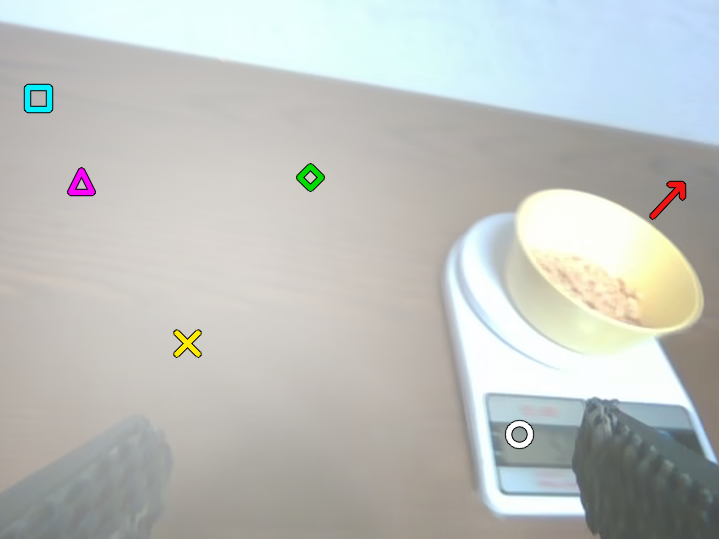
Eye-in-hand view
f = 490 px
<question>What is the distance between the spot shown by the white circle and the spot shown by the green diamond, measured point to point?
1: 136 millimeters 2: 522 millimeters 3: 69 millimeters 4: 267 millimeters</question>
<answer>4</answer>
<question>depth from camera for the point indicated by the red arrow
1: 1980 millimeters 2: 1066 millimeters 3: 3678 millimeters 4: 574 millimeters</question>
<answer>4</answer>
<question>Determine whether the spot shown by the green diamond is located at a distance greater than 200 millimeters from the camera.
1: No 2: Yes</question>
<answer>2</answer>
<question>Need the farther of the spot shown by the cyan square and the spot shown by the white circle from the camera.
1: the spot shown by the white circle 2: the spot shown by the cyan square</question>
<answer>2</answer>
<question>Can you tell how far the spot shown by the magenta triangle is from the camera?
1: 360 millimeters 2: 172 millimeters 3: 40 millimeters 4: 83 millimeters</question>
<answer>1</answer>
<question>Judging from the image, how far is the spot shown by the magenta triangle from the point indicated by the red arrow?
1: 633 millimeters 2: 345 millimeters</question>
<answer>1</answer>
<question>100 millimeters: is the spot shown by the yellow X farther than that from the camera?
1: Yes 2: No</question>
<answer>1</answer>
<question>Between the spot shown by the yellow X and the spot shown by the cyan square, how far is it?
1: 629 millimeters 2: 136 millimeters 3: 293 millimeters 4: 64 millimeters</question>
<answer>3</answer>
